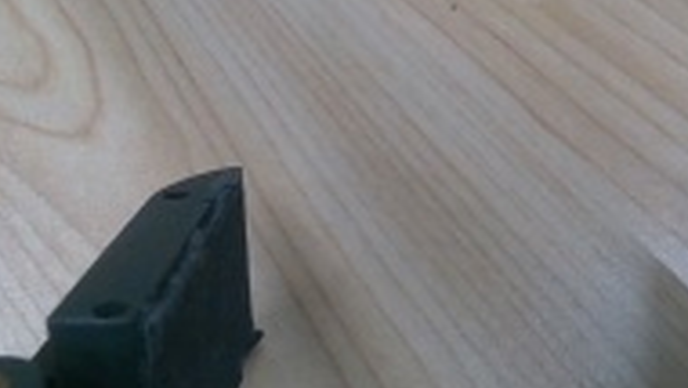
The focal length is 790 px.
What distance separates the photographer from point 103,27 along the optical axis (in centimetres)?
13.7

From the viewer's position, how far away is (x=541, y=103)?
4.81 inches

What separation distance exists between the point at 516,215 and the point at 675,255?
0.076ft

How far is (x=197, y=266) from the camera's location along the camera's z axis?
0.236 ft

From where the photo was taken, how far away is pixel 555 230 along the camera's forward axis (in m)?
0.11

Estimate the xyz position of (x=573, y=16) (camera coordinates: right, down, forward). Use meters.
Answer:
(0.039, -0.030, 0.130)

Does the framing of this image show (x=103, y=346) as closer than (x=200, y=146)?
Yes

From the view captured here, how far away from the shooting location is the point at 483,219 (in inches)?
4.47

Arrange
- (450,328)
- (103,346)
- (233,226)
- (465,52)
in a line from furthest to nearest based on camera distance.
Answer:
1. (465,52)
2. (450,328)
3. (233,226)
4. (103,346)

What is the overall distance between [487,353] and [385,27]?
0.190 ft

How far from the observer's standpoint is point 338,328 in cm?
10.8

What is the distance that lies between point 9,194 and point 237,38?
0.141 feet

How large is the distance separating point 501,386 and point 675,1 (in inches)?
2.91

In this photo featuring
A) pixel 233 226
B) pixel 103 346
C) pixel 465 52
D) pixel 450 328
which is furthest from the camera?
pixel 465 52

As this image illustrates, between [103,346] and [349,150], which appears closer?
[103,346]

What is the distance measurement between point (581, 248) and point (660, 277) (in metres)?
0.01

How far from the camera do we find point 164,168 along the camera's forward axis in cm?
12.2

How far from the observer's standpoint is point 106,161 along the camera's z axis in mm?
124

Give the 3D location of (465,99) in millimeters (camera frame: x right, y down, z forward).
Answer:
(19, -15, 124)

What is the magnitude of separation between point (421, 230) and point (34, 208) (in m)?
0.06

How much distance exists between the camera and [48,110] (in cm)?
12.9

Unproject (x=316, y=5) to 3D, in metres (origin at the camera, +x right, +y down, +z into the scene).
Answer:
(-0.004, -0.033, 0.136)

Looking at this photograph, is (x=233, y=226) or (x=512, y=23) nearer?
(x=233, y=226)
